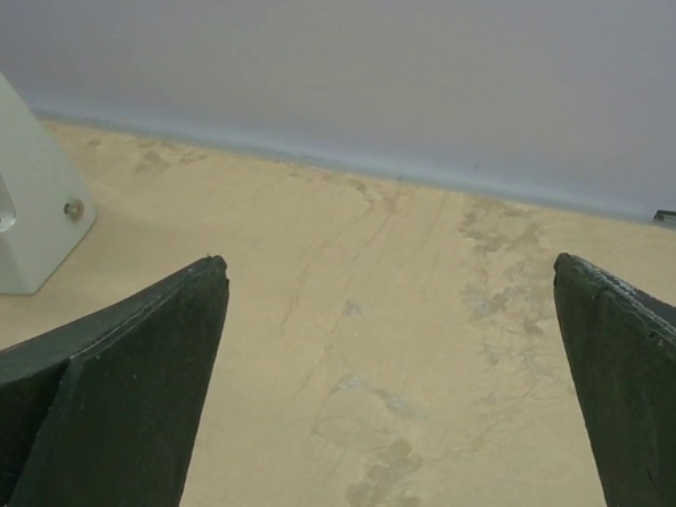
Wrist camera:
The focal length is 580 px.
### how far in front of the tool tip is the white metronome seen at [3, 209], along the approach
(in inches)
8.3 in

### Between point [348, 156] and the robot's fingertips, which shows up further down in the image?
the robot's fingertips

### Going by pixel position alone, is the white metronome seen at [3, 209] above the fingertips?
yes

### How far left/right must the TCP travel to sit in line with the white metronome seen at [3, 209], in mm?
left: 296 mm

